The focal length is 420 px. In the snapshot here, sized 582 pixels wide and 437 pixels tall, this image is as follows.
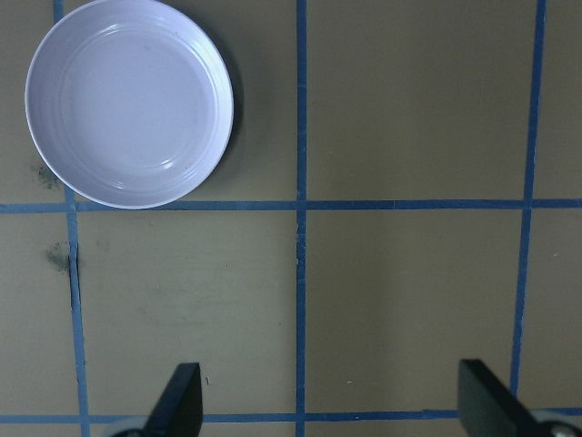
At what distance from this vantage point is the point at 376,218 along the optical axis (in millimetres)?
444

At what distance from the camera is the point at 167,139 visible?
429mm

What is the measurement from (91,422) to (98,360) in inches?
2.93

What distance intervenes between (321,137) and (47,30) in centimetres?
29.3

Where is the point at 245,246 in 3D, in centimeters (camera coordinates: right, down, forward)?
(-5.3, 3.2, 44.5)

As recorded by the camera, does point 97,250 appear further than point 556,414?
No

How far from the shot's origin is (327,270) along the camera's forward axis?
450 millimetres

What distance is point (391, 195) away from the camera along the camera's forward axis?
0.441 metres

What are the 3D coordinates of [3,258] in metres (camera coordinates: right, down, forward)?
(-0.310, 0.045, 0.443)

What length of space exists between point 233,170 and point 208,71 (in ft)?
0.329

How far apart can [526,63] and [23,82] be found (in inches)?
20.06

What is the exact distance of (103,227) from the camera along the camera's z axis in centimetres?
44.0

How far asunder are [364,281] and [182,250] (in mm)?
196

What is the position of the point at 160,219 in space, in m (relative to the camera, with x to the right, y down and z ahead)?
(-0.142, 0.004, 0.440)

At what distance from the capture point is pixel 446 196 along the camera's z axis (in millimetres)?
442

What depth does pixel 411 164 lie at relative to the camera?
437 millimetres

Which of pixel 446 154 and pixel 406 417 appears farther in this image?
pixel 406 417

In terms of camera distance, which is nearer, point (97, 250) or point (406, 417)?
point (97, 250)

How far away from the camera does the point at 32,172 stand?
17.02 inches

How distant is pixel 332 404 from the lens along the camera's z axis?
18.45 inches

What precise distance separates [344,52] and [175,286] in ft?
0.982
